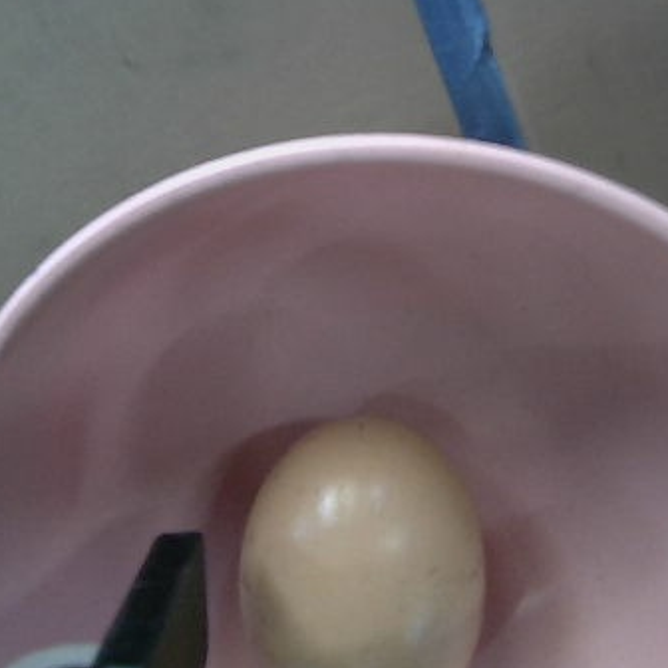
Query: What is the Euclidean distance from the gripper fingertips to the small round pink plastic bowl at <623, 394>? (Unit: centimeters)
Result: 4.3
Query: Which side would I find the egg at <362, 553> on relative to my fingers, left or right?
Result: left
